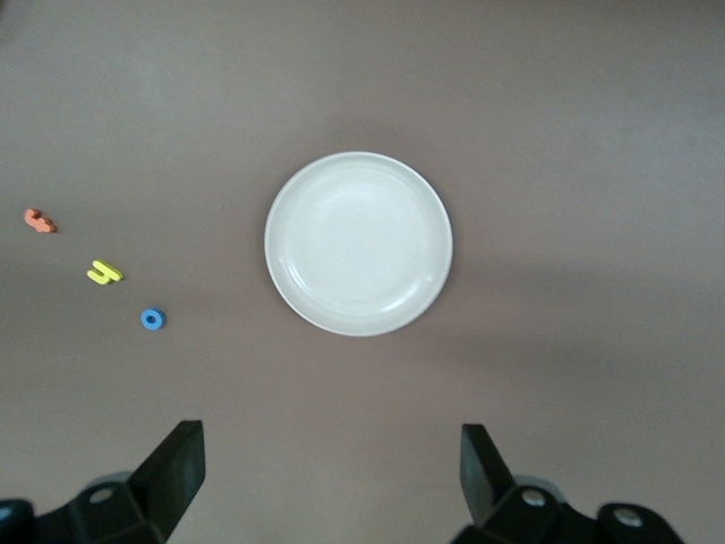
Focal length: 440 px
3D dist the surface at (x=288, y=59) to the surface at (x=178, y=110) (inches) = 5
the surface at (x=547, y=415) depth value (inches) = 21
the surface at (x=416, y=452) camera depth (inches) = 22
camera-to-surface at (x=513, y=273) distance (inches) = 19
